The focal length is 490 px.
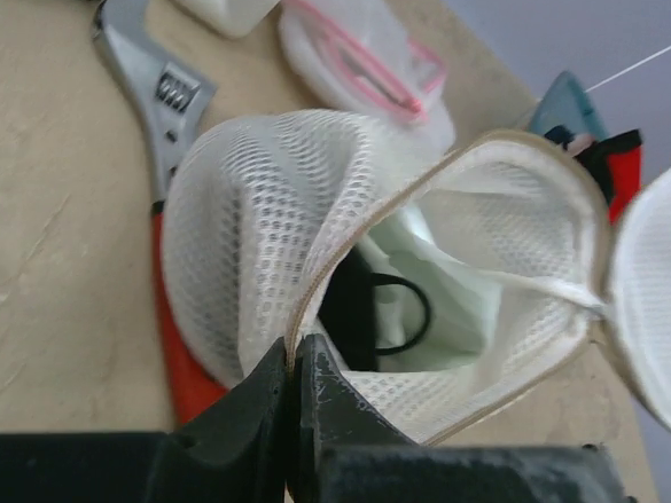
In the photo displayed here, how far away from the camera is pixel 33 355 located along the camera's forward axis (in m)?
0.180

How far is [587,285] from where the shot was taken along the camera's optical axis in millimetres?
225

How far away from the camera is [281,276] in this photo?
160 mm

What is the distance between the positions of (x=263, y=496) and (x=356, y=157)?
0.415ft

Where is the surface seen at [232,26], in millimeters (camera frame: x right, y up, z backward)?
(-63, 136, -300)

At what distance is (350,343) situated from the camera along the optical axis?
18.6 centimetres

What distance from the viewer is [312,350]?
125mm

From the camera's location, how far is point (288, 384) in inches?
4.29

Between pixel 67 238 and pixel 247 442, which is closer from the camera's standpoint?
pixel 247 442

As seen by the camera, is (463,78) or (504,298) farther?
(463,78)

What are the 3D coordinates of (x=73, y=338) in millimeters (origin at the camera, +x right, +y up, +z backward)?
(-104, -35, -193)

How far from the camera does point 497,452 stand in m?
0.034

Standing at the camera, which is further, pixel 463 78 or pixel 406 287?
pixel 463 78

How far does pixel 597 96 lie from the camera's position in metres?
0.859

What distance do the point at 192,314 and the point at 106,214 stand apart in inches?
2.55

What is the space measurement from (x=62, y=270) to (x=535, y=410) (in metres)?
0.421

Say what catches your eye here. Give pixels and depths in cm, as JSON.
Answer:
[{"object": "bra", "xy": [424, 311], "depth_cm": 20.1}]

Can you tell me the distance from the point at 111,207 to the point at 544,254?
196 millimetres
